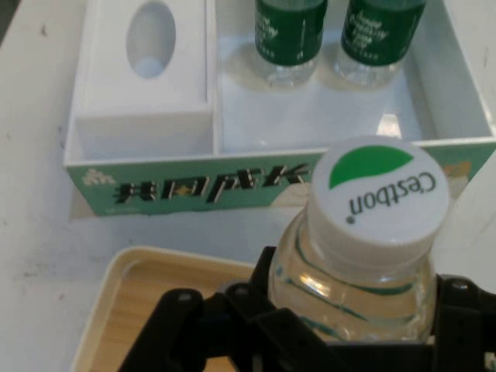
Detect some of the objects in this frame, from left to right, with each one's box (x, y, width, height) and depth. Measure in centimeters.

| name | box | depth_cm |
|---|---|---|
| white green box | [64, 0, 432, 215] | 34.0 |
| wooden tray | [72, 247, 181, 125] | 35.5 |

